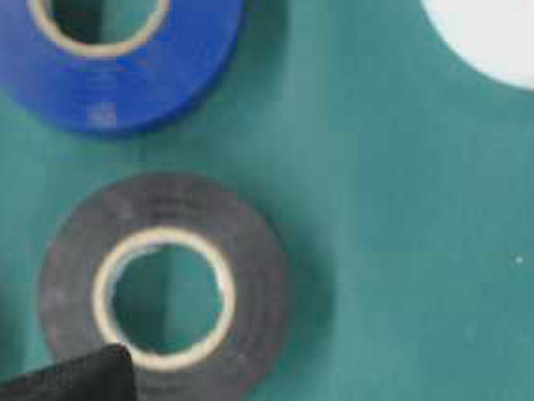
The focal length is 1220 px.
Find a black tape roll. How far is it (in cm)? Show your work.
Location: (145, 213)
Edges: (69, 217), (270, 370)
Size in pixels = sqrt((270 - 69)^2 + (370 - 217)^2) = 253 px
Physical size: about 6.5 cm
Distance from the camera = focal length * physical size / size in pixels = 1220 * 6.5 / 253 = 31.3 cm
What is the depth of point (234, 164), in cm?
33.5
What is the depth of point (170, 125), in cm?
33.1
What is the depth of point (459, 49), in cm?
33.5
